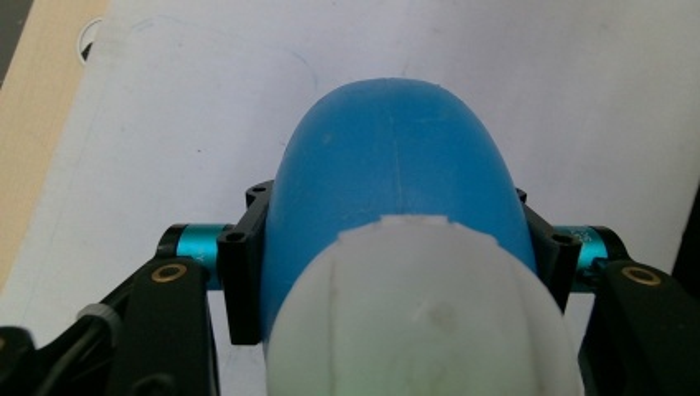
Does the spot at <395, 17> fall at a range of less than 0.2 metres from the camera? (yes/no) no
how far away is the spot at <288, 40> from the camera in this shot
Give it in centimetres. 29.9 centimetres
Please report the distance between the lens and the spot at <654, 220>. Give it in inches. 10.6 inches
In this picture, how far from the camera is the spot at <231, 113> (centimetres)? 29.9 centimetres
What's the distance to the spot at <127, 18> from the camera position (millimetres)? 311 millimetres
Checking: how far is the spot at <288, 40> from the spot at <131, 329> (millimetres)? 281 millimetres
